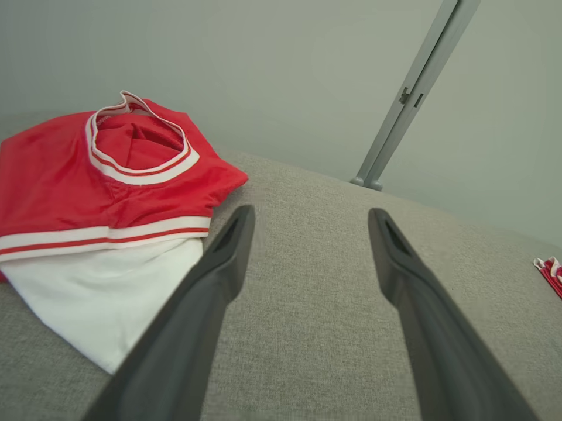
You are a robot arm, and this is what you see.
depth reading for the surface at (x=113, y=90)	53.2 cm
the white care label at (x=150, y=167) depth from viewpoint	Not found
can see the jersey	Yes
